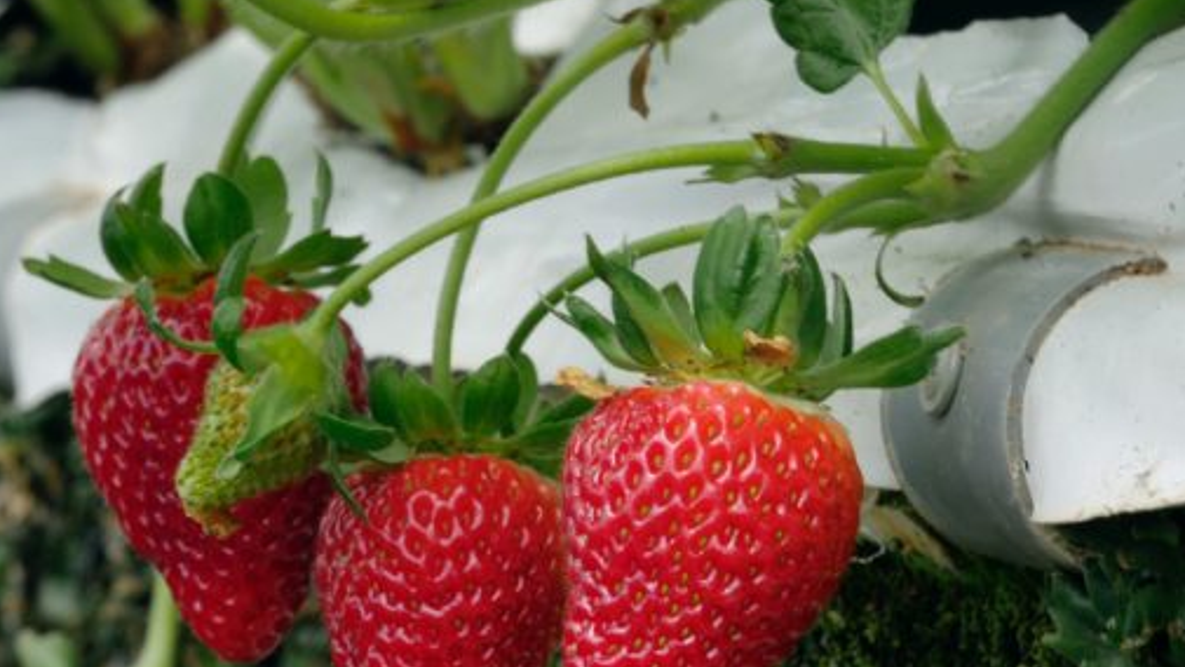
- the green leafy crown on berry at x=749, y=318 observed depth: 17 inches
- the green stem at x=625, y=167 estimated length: 3 inches
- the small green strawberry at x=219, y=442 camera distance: 17 inches
